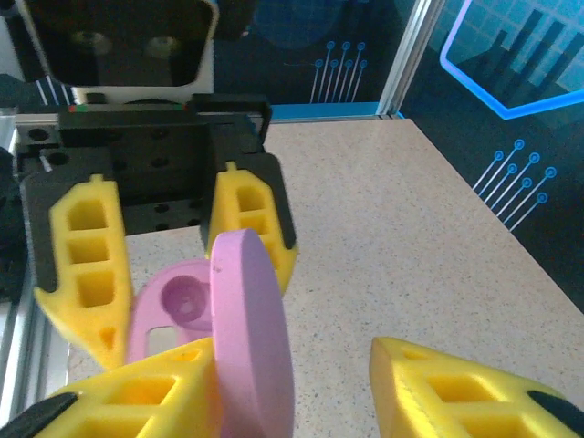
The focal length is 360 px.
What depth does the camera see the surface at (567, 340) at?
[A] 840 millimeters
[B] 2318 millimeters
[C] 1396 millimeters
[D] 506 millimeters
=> D
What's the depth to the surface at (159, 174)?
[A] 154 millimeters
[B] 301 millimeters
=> A
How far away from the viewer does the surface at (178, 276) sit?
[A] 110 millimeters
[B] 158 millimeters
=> A
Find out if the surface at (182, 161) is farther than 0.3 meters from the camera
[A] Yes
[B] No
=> B
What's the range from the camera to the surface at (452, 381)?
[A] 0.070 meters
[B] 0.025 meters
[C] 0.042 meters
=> A
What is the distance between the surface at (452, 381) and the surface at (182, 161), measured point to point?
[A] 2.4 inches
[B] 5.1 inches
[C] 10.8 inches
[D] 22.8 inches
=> B
